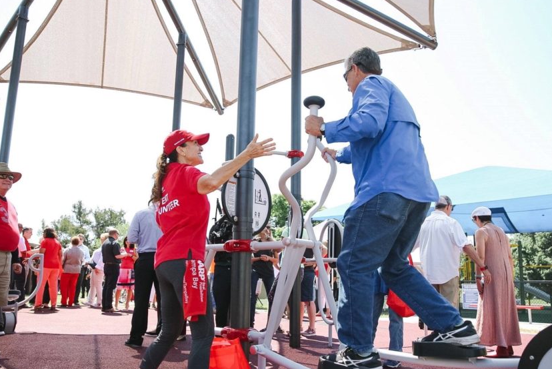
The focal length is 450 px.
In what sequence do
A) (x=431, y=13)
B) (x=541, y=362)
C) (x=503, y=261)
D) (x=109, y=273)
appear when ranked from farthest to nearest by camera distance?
1. (x=109, y=273)
2. (x=431, y=13)
3. (x=503, y=261)
4. (x=541, y=362)

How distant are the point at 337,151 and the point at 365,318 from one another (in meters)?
1.22

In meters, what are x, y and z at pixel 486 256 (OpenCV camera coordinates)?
(2.51, 0.86, 5.36)

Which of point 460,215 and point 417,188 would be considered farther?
point 460,215

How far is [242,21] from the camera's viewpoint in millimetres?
3985

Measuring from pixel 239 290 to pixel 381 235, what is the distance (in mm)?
1354

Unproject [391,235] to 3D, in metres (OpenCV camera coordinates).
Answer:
(0.61, 0.27, 2.38)

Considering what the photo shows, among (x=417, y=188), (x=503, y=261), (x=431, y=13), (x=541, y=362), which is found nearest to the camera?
(x=541, y=362)

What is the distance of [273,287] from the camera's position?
16.8 ft

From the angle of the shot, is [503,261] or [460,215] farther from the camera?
[460,215]

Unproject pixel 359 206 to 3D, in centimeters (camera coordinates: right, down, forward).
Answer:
(45, 12, 242)

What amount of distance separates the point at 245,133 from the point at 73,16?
7999 millimetres

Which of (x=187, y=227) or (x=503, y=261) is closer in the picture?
(x=187, y=227)

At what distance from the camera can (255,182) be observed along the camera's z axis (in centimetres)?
398

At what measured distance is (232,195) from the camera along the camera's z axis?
3.67 meters

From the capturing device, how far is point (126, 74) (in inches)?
425

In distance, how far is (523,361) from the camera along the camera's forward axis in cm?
210

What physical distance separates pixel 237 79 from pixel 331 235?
6409mm

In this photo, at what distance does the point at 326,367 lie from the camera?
93.6 inches

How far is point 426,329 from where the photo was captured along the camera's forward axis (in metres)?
6.56

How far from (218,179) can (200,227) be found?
339 mm

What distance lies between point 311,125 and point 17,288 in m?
9.80

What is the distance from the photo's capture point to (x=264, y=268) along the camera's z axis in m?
6.21
